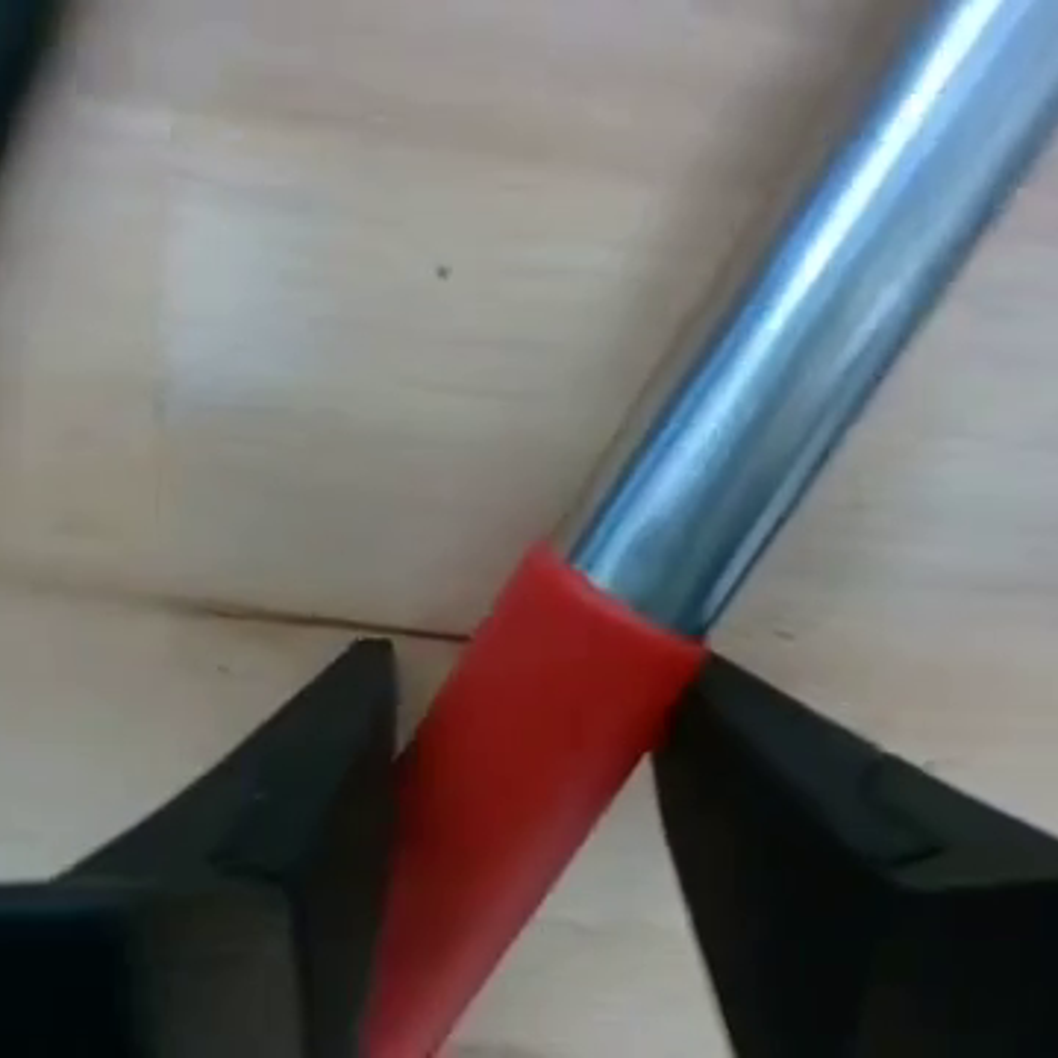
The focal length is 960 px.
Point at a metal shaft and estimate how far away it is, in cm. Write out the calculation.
Location: (1003, 57)
Edges: (781, 232), (914, 325)
Apparent size = √((914 - 781)² + (325 - 232)²) = 162 px
Actual size ≈ 1.3 cm
Depth = focal length × actual size / apparent size = 960 × 1.3 / 162 = 7.7 cm
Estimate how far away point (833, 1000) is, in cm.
6.7
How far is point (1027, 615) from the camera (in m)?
0.105
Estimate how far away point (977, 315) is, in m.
0.094
